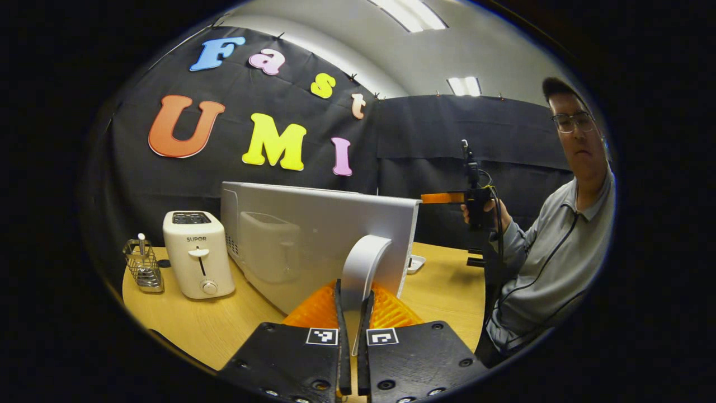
which farther pixel 456,322 or pixel 479,196 = pixel 479,196
which farther pixel 356,185 or pixel 288,284 = pixel 356,185
which farther pixel 323,328 or pixel 467,280 = pixel 467,280
measured depth of pixel 290,331 (m) = 0.061
line length pixel 467,280 to pixel 323,328 (m) = 0.501
